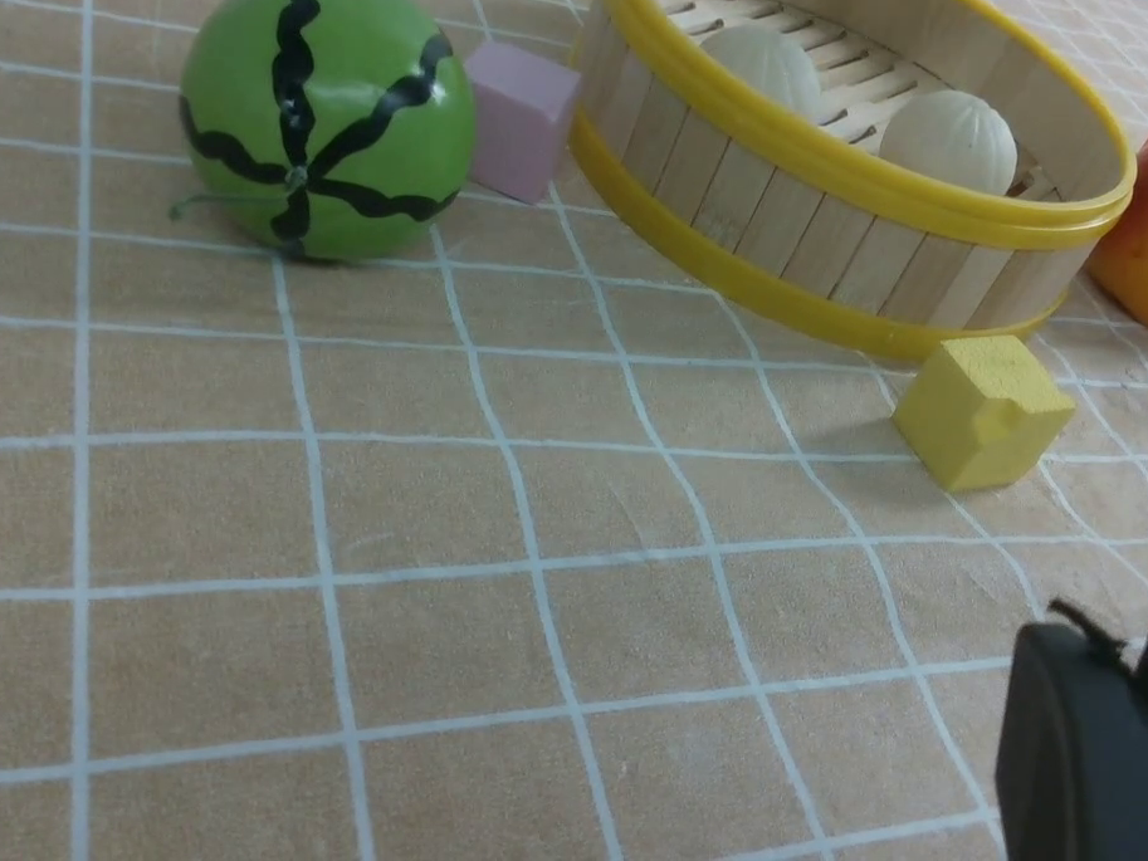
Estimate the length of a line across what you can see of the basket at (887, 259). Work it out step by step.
Real span ≈ 19.9 cm
Edge pixels: (581, 31), (1090, 246)
Span in pixels = √((1090 − 581)² + (246 − 31)²) = 553 px
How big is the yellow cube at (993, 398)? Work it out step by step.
Real span ≈ 4.9 cm
Edge pixels: (925, 467), (1035, 357)
Span in pixels = √((1035 − 925)² + (467 − 357)²) = 156 px
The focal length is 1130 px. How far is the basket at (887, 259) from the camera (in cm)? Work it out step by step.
Depth = focal length × real span / span in pixels = 1130 × 19.9 / 553 = 40.7 cm
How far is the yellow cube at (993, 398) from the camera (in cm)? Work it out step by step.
Depth = focal length × real span / span in pixels = 1130 × 4.9 / 156 = 35.5 cm
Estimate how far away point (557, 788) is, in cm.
24.1
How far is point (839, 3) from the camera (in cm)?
53.1
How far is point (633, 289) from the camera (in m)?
0.390
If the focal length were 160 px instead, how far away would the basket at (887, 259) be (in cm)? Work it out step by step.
Depth = focal length × real span / span in pixels = 160 × 19.9 / 553 = 5.8 cm
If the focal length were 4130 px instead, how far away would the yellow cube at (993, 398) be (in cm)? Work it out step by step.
Depth = focal length × real span / span in pixels = 4130 × 4.9 / 156 = 129.7 cm
